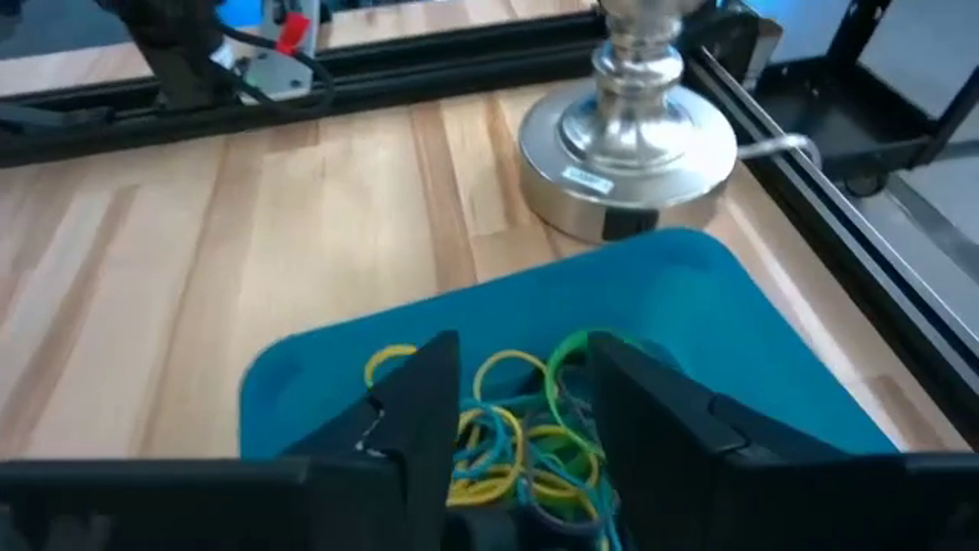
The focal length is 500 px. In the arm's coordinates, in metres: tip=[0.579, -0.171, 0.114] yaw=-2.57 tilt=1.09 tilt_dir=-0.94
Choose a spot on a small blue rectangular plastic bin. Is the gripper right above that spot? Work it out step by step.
Small blue rectangular plastic bin: pixel (719, 337)
Spot straight below the gripper: (542, 495)
Error right in the image ≈ 0.075 m
Error up in the image ≈ 0.056 m
Image right, in the arm's axes = (cos(yaw), sin(yaw)) = (cos(-2.57), sin(-2.57)) = (-0.841, -0.541)
Image up, in the arm's axes = (-sin(yaw), cos(yaw)) = (0.541, -0.841)
Move = error right × image right + error up × image up = 0.075 × (-0.841, -0.541) + 0.056 × (0.541, -0.841) = (-0.033, -0.088) m
Goal = tip + move = (0.579, -0.171) + (-0.033, -0.088) = (0.546, -0.259) m
Length of the move = √((-0.033)² + (-0.088)²) = 0.094 m
Lined up (within 0.02 m)? 0.094 ≥ 0.02, so no
